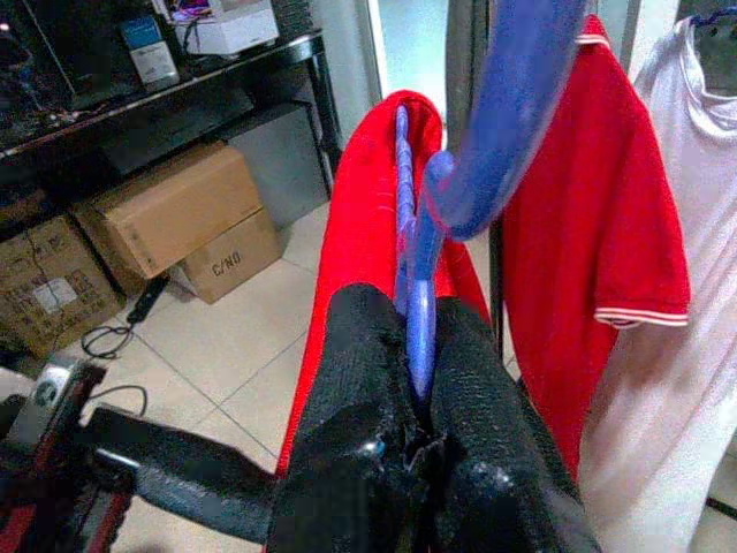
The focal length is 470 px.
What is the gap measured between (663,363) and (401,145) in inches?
21.42

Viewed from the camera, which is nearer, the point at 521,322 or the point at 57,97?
the point at 521,322

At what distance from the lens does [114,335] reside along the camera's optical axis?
155.0cm

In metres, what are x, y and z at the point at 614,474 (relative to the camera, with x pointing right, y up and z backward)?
(0.352, -0.291, -0.660)

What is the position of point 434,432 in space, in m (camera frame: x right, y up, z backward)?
(0.009, -0.021, -0.061)

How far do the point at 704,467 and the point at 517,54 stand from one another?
681 millimetres

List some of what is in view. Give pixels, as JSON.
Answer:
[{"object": "blue hanger", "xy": [507, 105]}]

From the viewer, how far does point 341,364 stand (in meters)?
0.066

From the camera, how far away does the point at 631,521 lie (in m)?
0.653

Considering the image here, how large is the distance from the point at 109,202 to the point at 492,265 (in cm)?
119.7

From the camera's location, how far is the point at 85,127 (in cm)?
114.2

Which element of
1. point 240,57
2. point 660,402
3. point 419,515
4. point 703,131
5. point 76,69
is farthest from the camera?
point 240,57

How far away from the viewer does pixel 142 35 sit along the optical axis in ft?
4.021

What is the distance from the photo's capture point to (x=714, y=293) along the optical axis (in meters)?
0.471

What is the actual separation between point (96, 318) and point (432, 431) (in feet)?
5.940

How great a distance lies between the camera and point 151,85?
4.141ft

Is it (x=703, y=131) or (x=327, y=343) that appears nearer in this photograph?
(x=327, y=343)

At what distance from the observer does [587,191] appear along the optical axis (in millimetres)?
453
